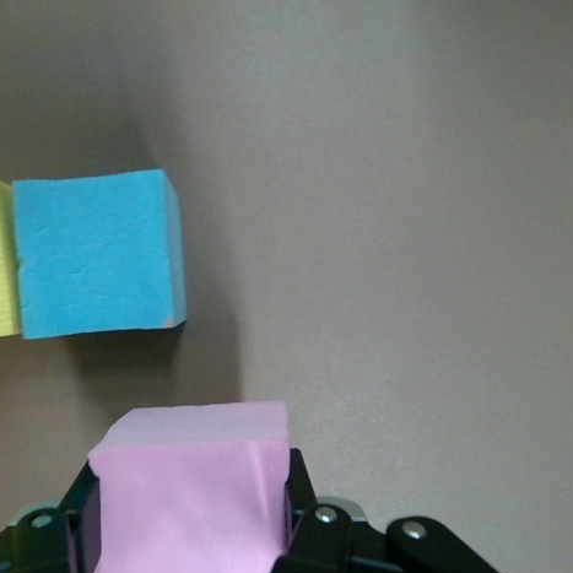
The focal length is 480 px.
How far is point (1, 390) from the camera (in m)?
0.240
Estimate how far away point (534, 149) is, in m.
0.240
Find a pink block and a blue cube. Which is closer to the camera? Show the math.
Pink block: at (194, 477), depth ≈ 13.2 cm
Blue cube: at (98, 239), depth ≈ 18.0 cm
Compare the depths: 13.2 < 18.0
Closer to the camera: pink block
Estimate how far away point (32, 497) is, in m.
0.241
